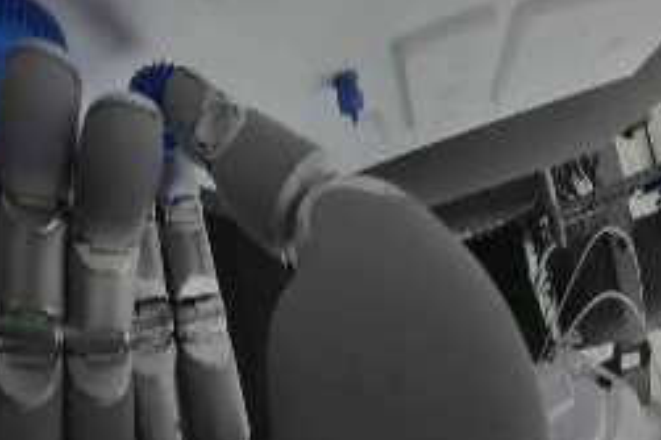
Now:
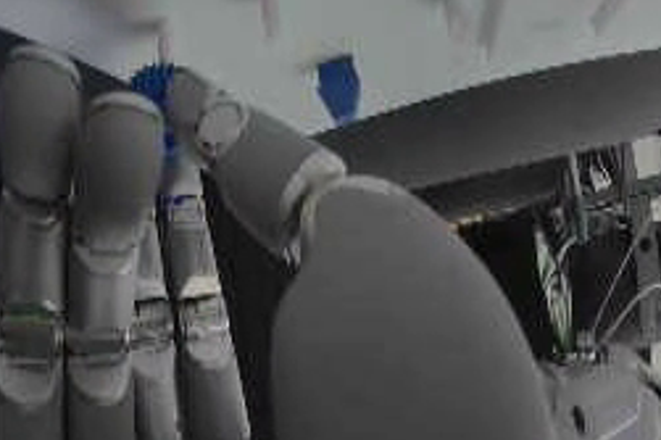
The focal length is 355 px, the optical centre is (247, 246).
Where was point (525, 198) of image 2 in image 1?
[508, 213]
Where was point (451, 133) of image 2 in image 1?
[414, 176]
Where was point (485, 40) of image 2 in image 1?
[414, 127]
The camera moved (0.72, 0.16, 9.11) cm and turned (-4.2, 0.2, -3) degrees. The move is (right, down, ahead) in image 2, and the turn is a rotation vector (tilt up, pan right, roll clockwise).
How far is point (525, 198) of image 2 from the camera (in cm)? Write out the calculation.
Same point in image 1: (508, 213)
Lens distortion: too large to triangulate
Depth ≈ 92.7 cm
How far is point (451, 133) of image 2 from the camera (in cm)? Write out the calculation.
Same point in image 1: (414, 176)
Lens distortion: too large to triangulate
Depth ≈ 31.3 cm
